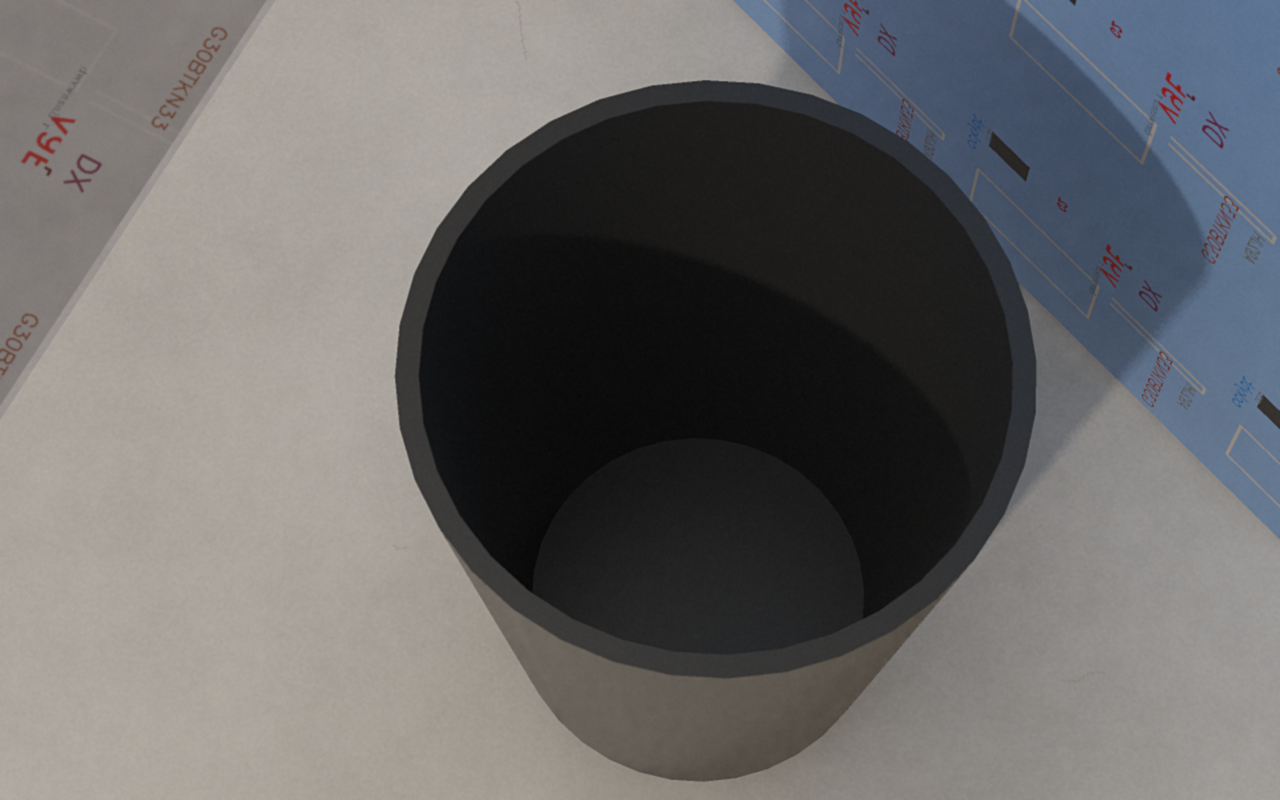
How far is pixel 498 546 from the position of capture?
1.538 ft

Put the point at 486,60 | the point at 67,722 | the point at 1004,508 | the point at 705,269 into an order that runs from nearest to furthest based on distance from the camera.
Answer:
the point at 1004,508
the point at 705,269
the point at 67,722
the point at 486,60

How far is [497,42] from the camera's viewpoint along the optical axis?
539mm

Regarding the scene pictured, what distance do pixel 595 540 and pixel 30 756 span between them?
0.298 ft

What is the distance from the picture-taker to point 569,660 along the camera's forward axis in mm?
415

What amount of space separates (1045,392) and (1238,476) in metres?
0.033

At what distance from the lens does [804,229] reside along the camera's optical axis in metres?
0.450

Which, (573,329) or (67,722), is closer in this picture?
(573,329)

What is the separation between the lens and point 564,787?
0.495 metres

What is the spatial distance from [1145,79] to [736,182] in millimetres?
56

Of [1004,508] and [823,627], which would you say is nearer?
[1004,508]

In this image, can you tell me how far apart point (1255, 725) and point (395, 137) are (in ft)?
0.538

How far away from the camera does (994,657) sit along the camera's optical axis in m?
0.502

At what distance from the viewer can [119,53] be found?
61.62 inches

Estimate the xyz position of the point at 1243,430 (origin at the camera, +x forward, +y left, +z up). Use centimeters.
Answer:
(49.2, -9.0, -0.5)

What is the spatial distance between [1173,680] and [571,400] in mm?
102

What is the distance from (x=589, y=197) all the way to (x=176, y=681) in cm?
11.1

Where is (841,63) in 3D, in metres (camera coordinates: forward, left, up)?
(0.522, -0.032, 0.053)

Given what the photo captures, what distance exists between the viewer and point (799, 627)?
1.639 feet

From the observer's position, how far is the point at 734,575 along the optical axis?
50.2 cm

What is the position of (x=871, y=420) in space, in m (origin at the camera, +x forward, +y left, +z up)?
(0.477, -0.033, -0.003)

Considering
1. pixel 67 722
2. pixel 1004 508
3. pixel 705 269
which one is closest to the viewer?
pixel 1004 508
